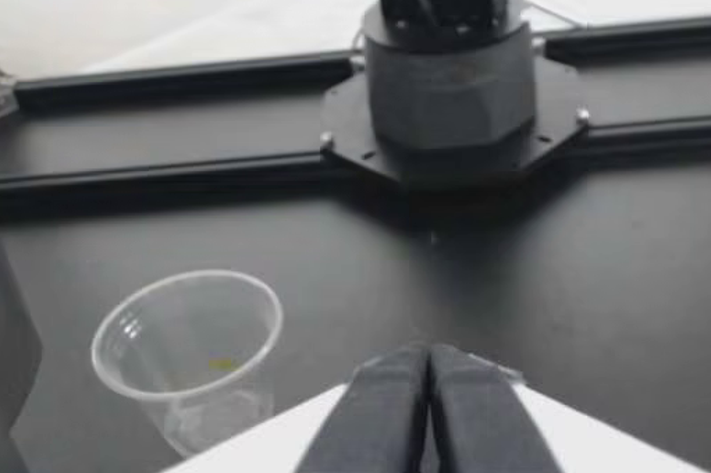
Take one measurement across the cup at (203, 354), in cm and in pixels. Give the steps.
Physical span ≈ 8.5 cm
Opposite edges: (124, 396), (281, 313)
Apparent span = √((281 - 124)² + (396 - 313)²) = 178 px
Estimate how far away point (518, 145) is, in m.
0.622
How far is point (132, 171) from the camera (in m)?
0.652
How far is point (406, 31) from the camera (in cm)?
60.5
